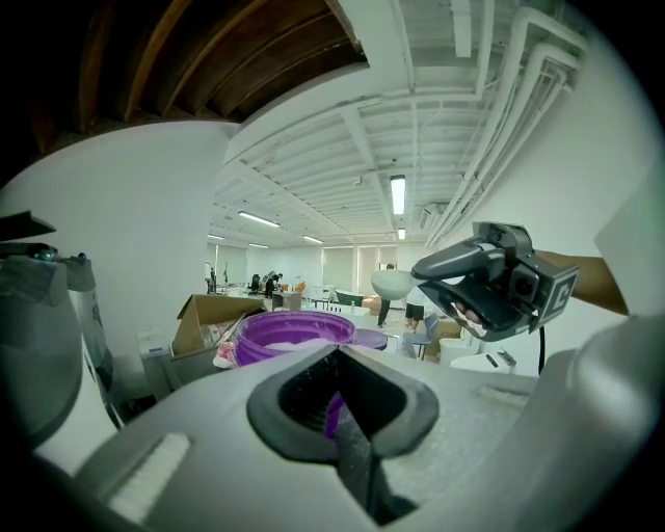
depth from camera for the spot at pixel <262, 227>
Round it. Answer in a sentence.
From where the picture was taken, the spot at pixel <262, 227> is about 376 cm away.
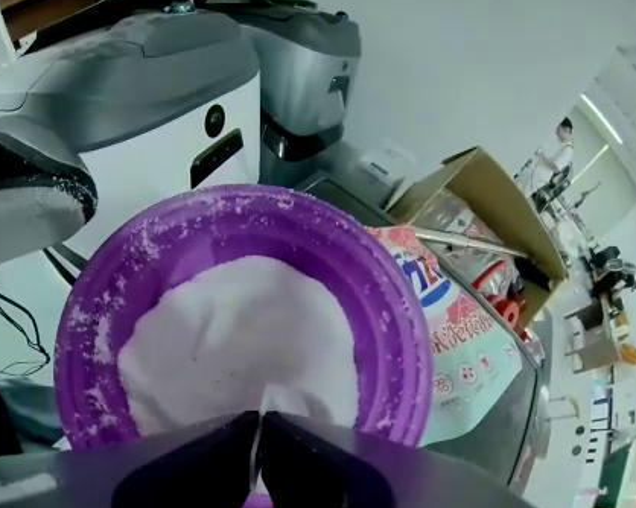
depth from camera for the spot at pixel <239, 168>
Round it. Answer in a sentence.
From where the picture was taken, the spot at pixel <239, 168> is about 47 cm away.
